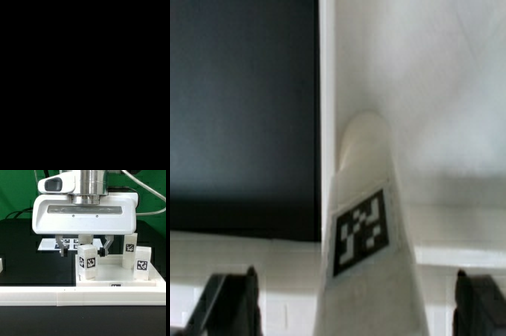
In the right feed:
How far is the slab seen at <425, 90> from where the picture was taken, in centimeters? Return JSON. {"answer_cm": 13.8}
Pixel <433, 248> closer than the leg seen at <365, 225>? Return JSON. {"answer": false}
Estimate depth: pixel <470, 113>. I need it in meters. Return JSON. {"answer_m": 0.140}
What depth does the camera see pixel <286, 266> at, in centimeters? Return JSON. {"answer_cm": 15.7}
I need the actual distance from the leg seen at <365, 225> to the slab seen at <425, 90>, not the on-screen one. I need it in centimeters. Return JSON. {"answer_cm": 7.5}
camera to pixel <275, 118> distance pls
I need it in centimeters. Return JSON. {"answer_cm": 14.6}
